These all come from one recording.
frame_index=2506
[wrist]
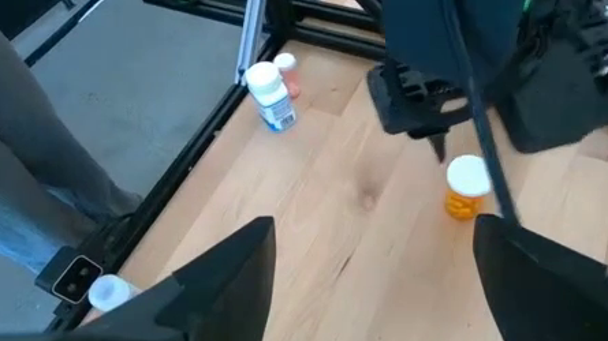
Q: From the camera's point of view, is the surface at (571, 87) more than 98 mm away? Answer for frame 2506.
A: yes
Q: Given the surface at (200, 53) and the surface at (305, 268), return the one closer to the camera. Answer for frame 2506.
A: the surface at (305, 268)
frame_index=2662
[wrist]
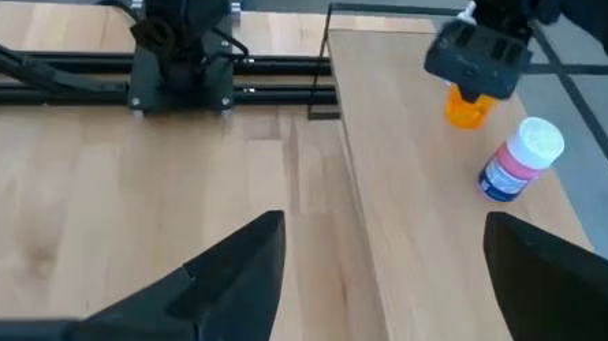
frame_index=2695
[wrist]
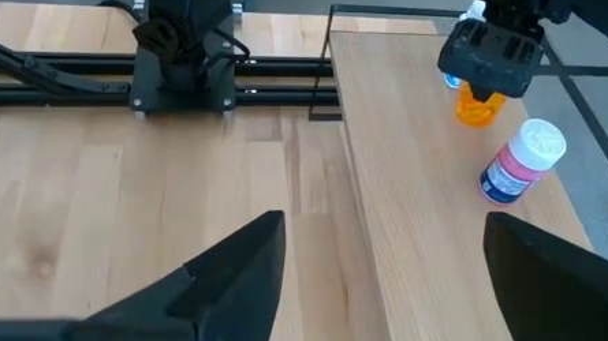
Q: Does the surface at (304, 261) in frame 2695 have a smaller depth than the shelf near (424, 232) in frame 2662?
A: no
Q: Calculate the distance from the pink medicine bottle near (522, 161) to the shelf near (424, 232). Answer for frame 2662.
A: about 95 mm
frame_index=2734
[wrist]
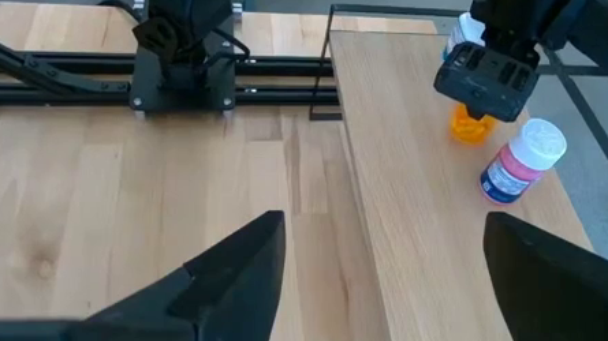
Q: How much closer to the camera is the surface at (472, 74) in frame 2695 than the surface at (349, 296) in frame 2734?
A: 207 mm
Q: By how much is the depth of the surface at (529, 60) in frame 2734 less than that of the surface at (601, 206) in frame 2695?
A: 1154 mm
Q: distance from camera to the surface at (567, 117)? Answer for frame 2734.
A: about 1658 mm
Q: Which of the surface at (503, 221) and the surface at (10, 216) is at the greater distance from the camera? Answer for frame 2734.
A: the surface at (10, 216)
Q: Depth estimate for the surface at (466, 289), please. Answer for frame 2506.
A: about 429 mm
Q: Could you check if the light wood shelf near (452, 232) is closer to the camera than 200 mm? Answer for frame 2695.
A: no
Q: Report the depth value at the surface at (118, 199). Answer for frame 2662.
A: about 502 mm
